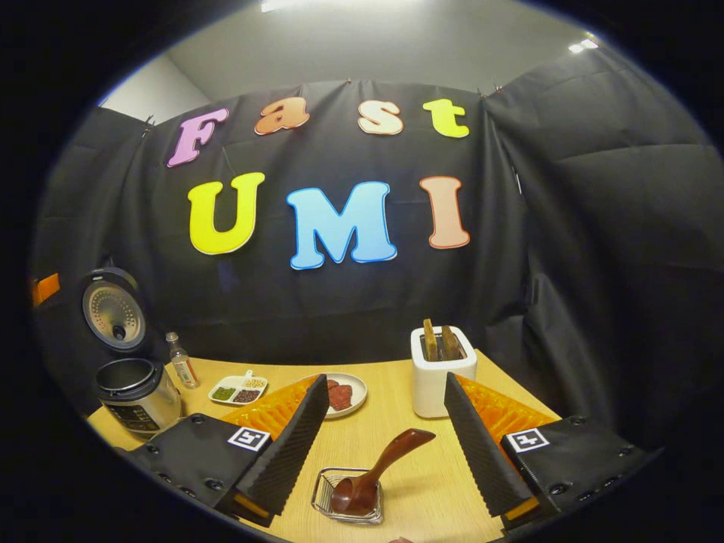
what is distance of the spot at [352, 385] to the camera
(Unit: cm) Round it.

57 cm

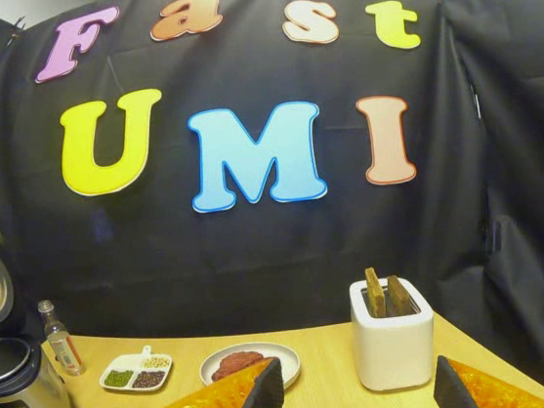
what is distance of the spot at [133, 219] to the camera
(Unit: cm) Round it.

83 cm

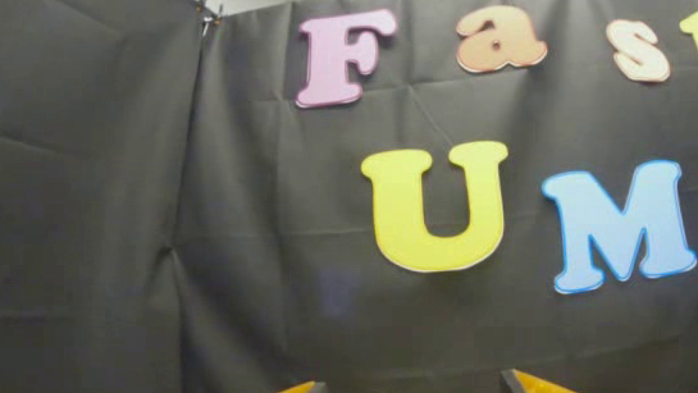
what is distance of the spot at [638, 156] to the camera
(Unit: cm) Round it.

84 cm

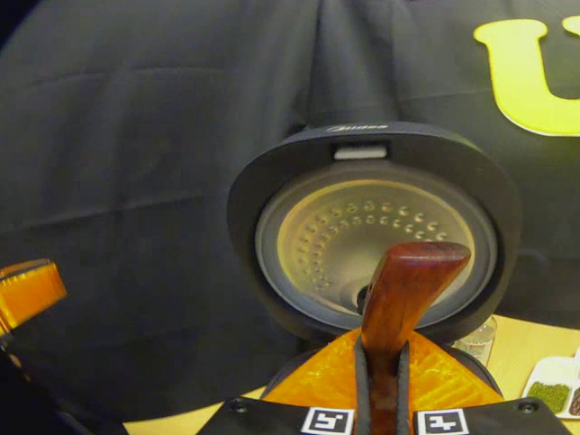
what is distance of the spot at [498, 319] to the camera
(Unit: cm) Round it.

48 cm

